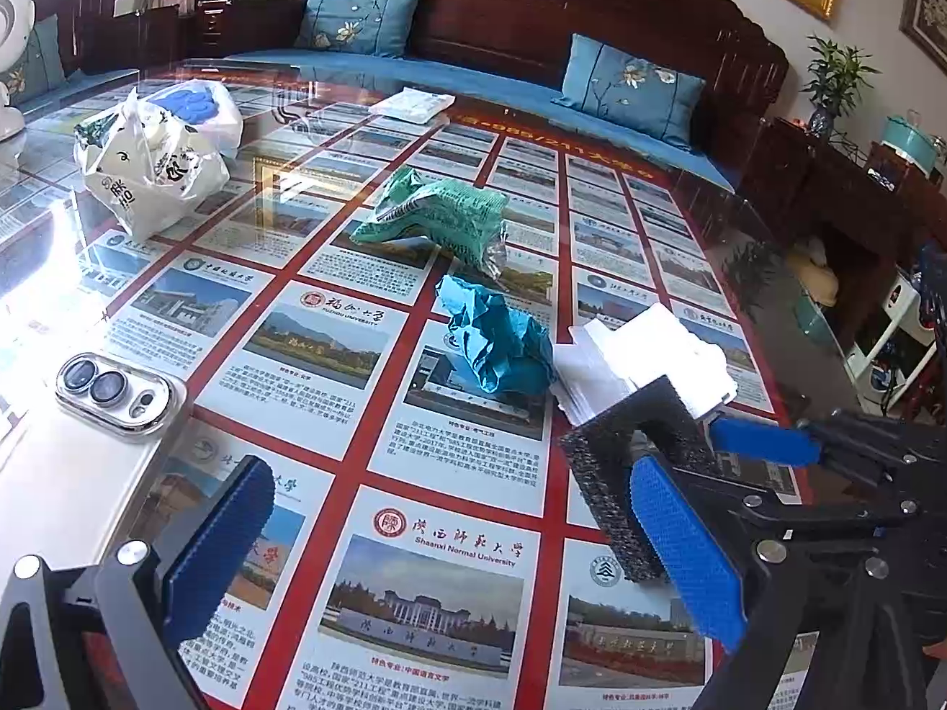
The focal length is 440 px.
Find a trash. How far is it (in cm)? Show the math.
Position in the image: (505, 343)
Endpoints: (471, 284), (533, 395)
Apparent size = sqrt((533 - 471)^2 + (395 - 284)^2) = 127 px
Actual size: about 5.7 cm
Depth = focal length * actual size / apparent size = 440 * 5.7 / 127 = 19.7 cm
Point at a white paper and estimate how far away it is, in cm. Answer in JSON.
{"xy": [444, 667], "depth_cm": 11.4}
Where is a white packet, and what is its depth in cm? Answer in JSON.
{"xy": [153, 173], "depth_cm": 23.7}
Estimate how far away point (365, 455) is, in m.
0.170
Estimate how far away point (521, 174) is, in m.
0.445
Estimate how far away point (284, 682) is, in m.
0.098
